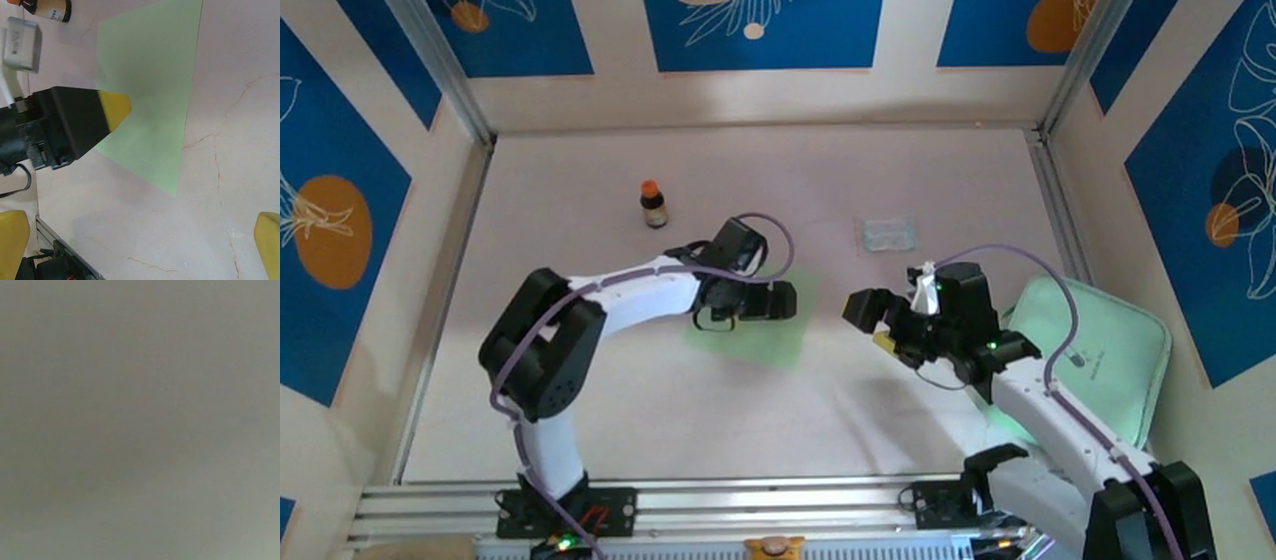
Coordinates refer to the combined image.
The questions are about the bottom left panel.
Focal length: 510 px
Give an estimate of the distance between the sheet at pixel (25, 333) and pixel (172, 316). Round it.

Around 4 centimeters.

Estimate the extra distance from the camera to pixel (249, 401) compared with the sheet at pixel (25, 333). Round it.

Approximately 3 centimeters.

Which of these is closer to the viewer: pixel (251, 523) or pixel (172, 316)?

Pixel (172, 316) is in front.

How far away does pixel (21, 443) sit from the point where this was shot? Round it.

Pixel (21, 443) sits about 11 centimeters away.

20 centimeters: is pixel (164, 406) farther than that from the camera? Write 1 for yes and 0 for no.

0

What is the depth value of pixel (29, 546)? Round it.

Approximately 12 centimeters.

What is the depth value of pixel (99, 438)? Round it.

Close to 12 centimeters.

